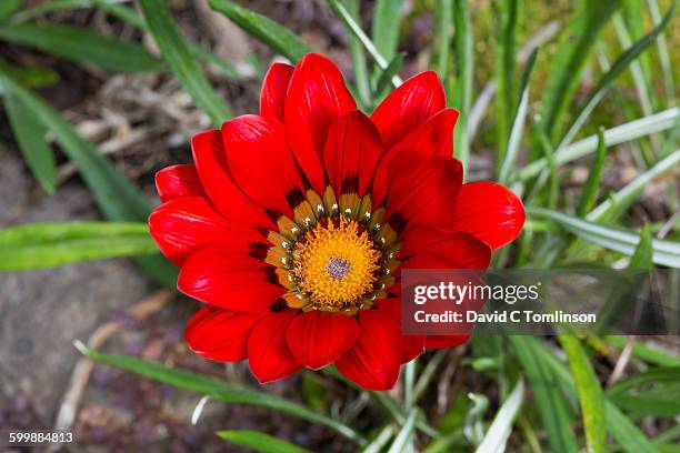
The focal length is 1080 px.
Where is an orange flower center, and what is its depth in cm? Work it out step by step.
Pixel: (333, 253)
Opposite edges: (267, 257), (398, 249)
Size in pixels = √((398 − 267)² + (257 − 249)²) = 131 px
True size ≈ 2.9 cm
Depth = focal length × true size ÷ size in pixels = 1080 × 2.9 ÷ 131 = 23.9 cm
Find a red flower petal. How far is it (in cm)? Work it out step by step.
Pixel: (315, 111)
Opposite edges: (311, 185), (319, 54)
Size in pixels = √((319 − 311)² + (185 − 54)²) = 131 px
True size ≈ 2.7 cm
Depth = focal length × true size ÷ size in pixels = 1080 × 2.7 ÷ 131 = 22.3 cm
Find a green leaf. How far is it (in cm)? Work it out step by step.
Pixel: (217, 389)
Opposite edges: (75, 344), (361, 435)
Size in pixels = √((361 − 75)² + (435 − 344)²) = 300 px
True size ≈ 7.3 cm
Depth = focal length × true size ÷ size in pixels = 1080 × 7.3 ÷ 300 = 26.3 cm
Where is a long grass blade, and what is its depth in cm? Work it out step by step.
Pixel: (609, 140)
Opposite edges: (518, 173), (679, 113)
Size in pixels = √((679 − 518)² + (173 − 113)²) = 172 px
True size ≈ 4.4 cm
Depth = focal length × true size ÷ size in pixels = 1080 × 4.4 ÷ 172 = 27.6 cm
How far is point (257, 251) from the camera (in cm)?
23.1
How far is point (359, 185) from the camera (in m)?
0.230
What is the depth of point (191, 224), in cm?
21.6
